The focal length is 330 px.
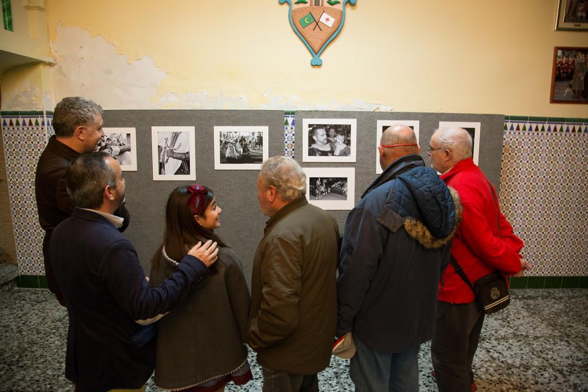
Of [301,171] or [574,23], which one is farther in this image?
[574,23]

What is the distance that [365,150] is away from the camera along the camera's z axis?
3.84 m

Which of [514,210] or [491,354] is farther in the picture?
[514,210]

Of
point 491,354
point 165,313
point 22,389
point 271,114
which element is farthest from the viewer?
point 271,114

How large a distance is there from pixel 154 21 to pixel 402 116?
2.99 meters

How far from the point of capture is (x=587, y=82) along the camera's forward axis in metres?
4.07

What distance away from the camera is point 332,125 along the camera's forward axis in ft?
12.4

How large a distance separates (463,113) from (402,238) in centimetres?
301

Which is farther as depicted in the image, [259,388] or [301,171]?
[259,388]

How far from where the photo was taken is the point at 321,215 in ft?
5.46

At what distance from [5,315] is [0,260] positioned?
1.23 m

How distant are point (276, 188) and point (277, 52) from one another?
2718mm

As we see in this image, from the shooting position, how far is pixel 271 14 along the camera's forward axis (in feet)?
12.3

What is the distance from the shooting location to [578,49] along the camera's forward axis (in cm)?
399

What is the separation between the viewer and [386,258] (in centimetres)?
164

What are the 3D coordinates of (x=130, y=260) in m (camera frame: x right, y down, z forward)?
(-0.66, 0.26, 1.35)

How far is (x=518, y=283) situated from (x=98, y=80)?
224 inches

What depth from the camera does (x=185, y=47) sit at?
3.78 meters

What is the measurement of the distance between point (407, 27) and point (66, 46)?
3.90 metres

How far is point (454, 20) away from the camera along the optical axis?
3857 mm

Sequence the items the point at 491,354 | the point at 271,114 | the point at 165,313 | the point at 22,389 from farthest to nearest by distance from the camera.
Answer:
1. the point at 271,114
2. the point at 491,354
3. the point at 22,389
4. the point at 165,313

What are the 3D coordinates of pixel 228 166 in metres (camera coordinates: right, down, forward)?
(-0.74, -0.34, 3.78)

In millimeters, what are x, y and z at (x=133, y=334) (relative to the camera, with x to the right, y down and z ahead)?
(-722, 625, 1499)
